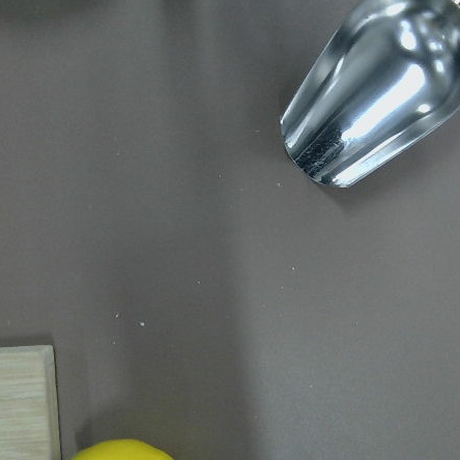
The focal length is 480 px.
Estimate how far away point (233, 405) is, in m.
0.352
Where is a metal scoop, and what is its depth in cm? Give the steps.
Pixel: (383, 87)
Opposite edges: (347, 18), (459, 107)
Span in the image = √((459 − 347)² + (107 − 18)²) = 143 px
Physical span ≈ 9.7 cm
Distance = focal length × physical span / span in the image = 480 × 9.7 / 143 = 32.6 cm
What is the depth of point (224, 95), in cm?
35.9
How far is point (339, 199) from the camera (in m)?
0.356
